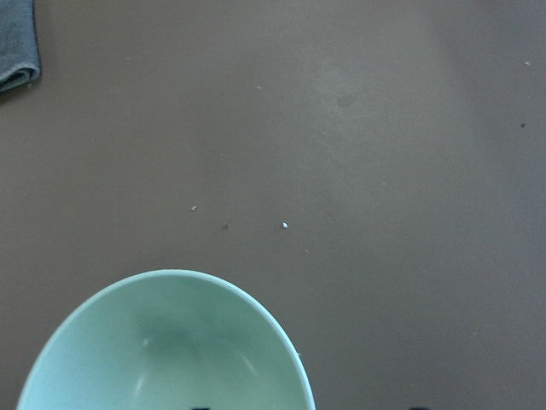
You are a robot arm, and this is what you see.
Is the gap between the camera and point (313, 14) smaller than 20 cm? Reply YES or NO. NO
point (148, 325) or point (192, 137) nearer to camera Point (148, 325) is closer.
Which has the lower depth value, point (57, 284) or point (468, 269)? Point (468, 269) is closer.
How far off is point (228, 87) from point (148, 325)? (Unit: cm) My estimate is 16.4 cm.
